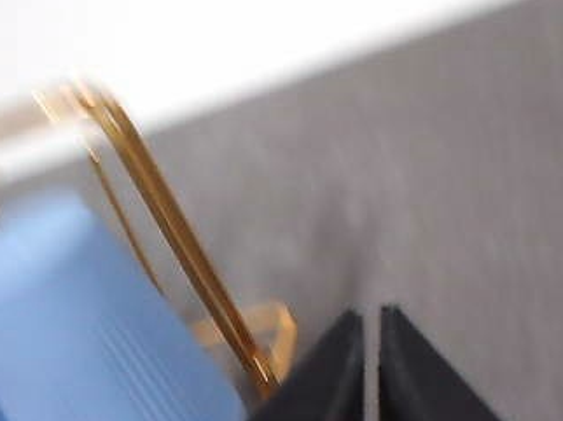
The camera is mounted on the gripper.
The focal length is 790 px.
To center the blue cups at pixel (83,374) on the gripper's axis, what sideways and vertical motion is required, in centimeters?
left: 10.1; down: 10.4
depth of the blue cups at pixel (83,374)
Answer in centimeters.
27.9
